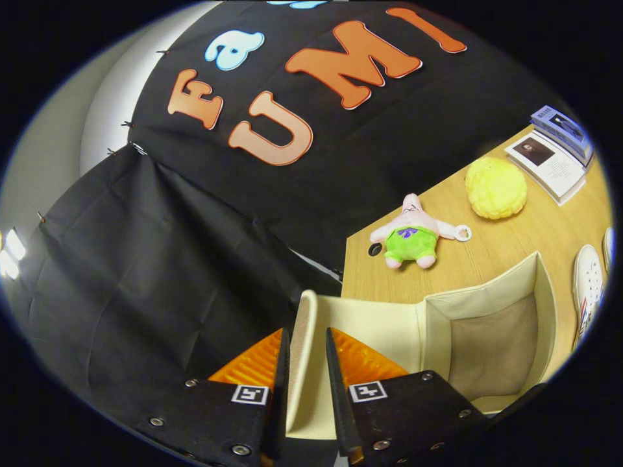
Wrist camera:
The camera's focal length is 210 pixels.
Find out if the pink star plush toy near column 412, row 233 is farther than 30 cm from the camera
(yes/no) yes
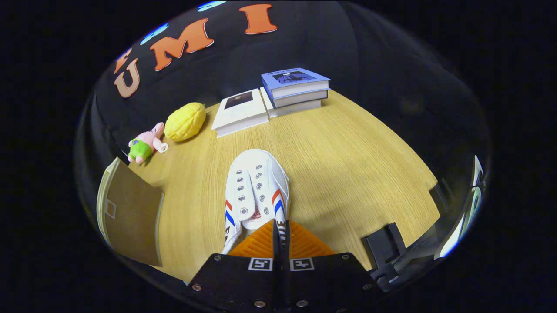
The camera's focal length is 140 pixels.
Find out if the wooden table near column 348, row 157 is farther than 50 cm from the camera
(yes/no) no
